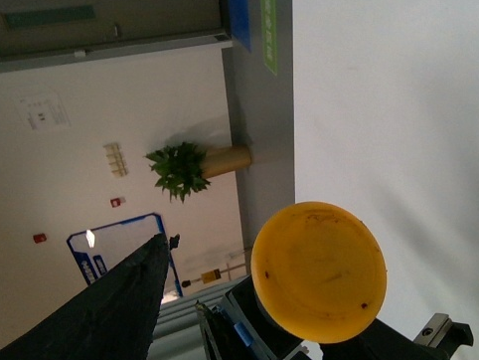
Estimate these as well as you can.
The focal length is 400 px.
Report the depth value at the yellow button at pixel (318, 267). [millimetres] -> The depth is 101 millimetres.
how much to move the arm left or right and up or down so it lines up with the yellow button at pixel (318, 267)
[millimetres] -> Adjust 2 millimetres to the left and 5 millimetres down.
